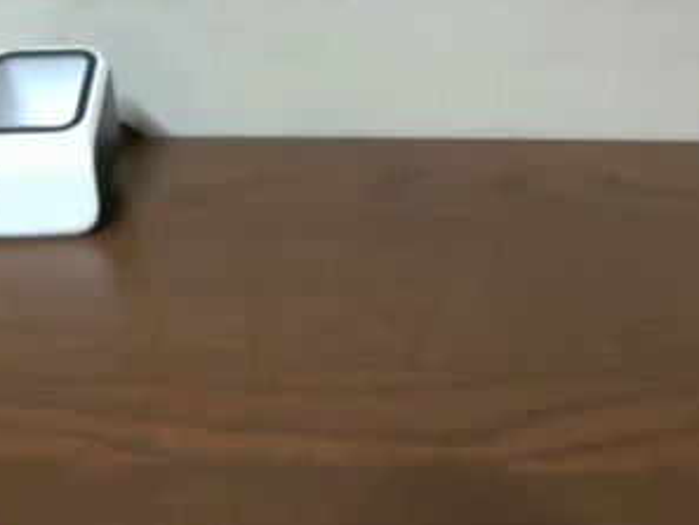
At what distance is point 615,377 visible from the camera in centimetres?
36.5

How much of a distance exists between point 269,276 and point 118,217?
127 mm

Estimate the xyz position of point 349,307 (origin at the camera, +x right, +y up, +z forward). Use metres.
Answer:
(0.000, -0.024, 0.415)

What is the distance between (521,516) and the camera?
297 mm

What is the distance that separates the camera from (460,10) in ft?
1.806

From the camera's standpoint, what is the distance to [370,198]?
0.523m

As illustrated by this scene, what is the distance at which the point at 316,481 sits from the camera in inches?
12.30

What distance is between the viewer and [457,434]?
1.100ft

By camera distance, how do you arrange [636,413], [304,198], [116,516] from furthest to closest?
[304,198] → [636,413] → [116,516]

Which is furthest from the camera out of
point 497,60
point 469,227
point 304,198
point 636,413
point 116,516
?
point 497,60

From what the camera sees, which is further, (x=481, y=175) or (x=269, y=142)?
(x=269, y=142)

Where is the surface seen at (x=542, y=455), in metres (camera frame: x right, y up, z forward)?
(0.082, -0.082, 0.324)

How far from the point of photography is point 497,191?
0.529 metres

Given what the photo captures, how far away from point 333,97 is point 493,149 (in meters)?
0.130

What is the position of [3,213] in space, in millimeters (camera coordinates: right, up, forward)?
(-210, 30, 464)

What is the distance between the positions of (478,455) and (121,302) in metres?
0.214

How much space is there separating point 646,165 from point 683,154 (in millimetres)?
40

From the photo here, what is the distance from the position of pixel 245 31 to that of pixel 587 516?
1.366 ft

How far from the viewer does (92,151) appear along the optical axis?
1.501 feet

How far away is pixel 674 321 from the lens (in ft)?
1.325

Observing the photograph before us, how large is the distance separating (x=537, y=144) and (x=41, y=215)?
14.42 inches

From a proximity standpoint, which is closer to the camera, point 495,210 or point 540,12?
point 495,210

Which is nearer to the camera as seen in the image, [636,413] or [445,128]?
[636,413]
